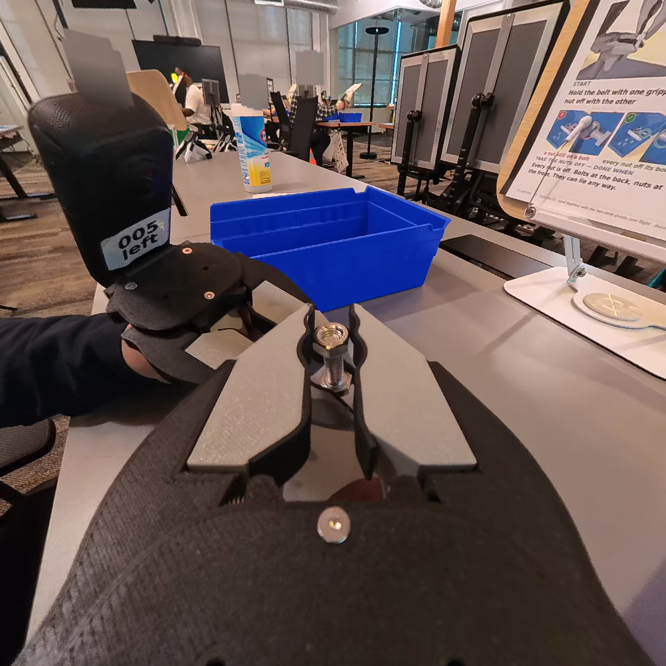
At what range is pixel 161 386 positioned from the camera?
0.924 ft

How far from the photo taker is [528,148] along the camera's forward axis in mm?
338

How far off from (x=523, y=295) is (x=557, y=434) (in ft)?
0.770

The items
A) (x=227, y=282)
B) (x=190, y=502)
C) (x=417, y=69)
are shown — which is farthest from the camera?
(x=417, y=69)

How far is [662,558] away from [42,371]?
466mm

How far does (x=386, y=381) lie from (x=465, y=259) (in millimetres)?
525

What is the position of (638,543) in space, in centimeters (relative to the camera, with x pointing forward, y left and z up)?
(18.3, -20.1, -13.8)

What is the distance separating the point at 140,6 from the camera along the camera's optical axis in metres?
4.950

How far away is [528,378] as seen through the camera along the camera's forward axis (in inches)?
11.50

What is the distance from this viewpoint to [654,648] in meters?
0.148

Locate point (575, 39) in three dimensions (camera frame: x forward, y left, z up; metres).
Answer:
(0.287, -0.249, 0.302)

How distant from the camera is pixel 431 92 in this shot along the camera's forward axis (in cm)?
90.1

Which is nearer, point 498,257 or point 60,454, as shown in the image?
point 498,257

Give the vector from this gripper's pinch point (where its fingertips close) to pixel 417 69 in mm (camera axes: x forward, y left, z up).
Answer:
(769, -278, 855)

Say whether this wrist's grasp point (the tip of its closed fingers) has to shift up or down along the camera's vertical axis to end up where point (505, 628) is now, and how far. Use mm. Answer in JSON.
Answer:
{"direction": "down", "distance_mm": 56}

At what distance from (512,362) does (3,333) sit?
1.594 feet

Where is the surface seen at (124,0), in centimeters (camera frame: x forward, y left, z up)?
(107.5, 80.3, 128.0)

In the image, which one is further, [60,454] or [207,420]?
[60,454]

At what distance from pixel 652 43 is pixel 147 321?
1.508ft

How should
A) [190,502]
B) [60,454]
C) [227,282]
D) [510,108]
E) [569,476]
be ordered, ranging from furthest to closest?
[60,454], [510,108], [569,476], [227,282], [190,502]

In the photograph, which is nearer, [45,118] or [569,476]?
[45,118]

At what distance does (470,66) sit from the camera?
0.740 m

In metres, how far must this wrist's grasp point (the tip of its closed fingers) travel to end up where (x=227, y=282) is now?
0.069

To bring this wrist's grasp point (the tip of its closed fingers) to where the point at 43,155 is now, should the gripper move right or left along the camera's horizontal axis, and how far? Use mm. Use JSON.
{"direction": "left", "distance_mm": 103}

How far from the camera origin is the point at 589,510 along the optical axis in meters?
0.199

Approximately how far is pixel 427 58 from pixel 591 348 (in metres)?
1.037

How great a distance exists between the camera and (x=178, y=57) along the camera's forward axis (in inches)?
188.56
